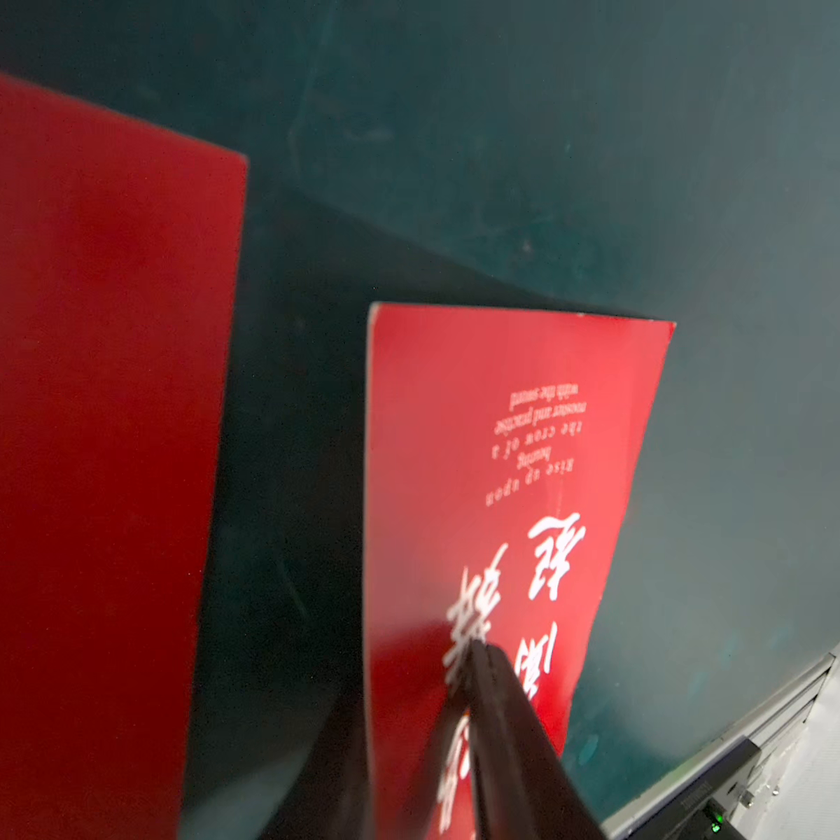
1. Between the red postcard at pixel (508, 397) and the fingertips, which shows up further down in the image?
the fingertips
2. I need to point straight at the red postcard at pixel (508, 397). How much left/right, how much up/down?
1.4cm to the right and 5.0cm up
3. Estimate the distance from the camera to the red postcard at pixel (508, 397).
8.8cm
